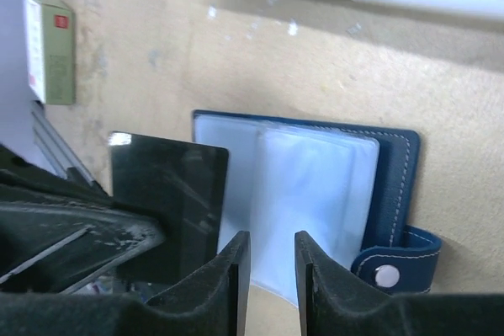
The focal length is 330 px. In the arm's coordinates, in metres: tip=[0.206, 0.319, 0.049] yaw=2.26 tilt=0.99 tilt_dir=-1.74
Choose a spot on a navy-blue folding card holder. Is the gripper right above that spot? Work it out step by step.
Navy-blue folding card holder: at (414, 258)
Spot straight below the gripper: (311, 225)
Error right in the picture ≈ 0.059 m
Error up in the picture ≈ 0.002 m
Picture right, in the arm's axes = (cos(yaw), sin(yaw)) = (cos(2.26), sin(2.26)) = (-0.636, 0.772)
Picture up, in the arm's axes = (-sin(yaw), cos(yaw)) = (-0.772, -0.636)
Move = error right * picture right + error up * picture up = 0.059 * (-0.636, 0.772) + 0.002 * (-0.772, -0.636) = (-0.039, 0.044) m
Target = tip + move = (0.206, 0.319) + (-0.039, 0.044) = (0.167, 0.363) m
Distance to move = sqrt((-0.039)^2 + 0.044^2) = 0.059 m
Lined up (within 0.02 m)? 0.059 >= 0.02, so no
